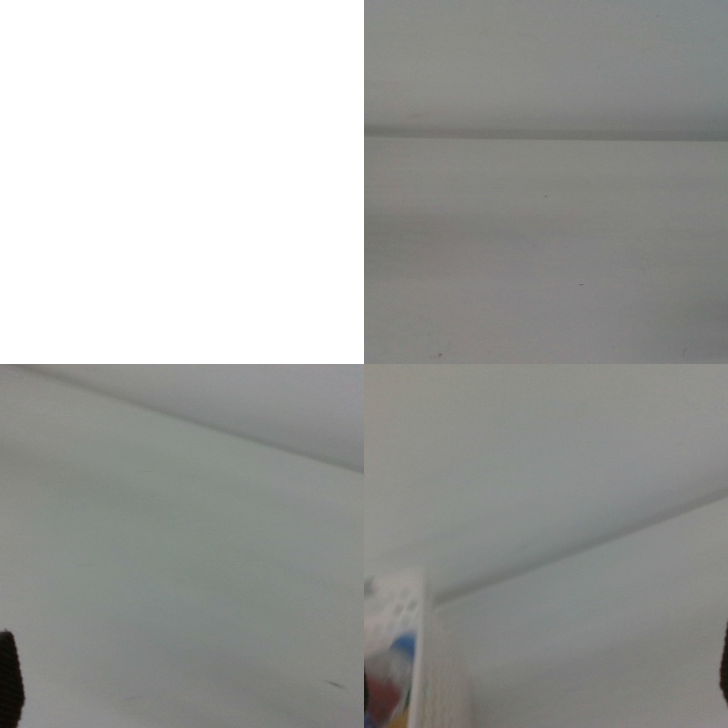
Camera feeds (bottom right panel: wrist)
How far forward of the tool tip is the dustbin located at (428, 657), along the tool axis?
Around 21.4 centimeters forward.

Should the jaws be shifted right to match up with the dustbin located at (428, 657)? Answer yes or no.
no

